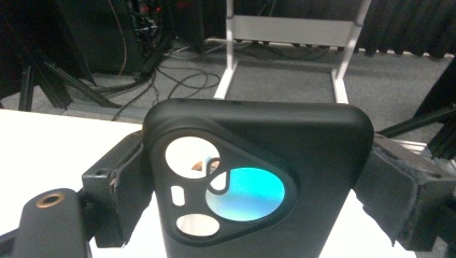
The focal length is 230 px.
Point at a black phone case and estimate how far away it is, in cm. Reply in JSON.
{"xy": [258, 182], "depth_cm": 8.3}
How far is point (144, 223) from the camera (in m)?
0.280
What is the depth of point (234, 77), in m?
1.660
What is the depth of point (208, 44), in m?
1.979
